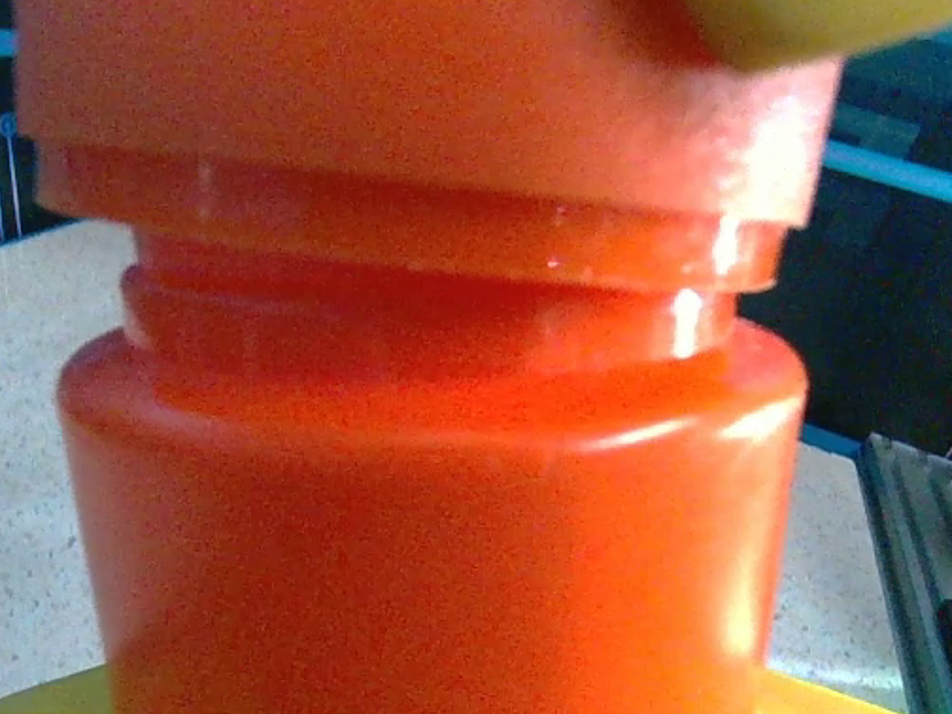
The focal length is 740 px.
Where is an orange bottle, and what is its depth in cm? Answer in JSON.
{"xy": [431, 433], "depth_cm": 4.2}
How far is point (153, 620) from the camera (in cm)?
5.0
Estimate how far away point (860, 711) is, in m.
0.069
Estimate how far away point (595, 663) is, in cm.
4.7
